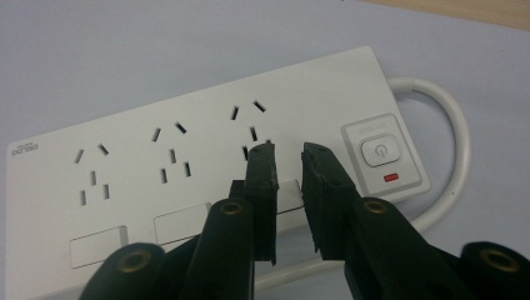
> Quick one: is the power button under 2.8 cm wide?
Yes.
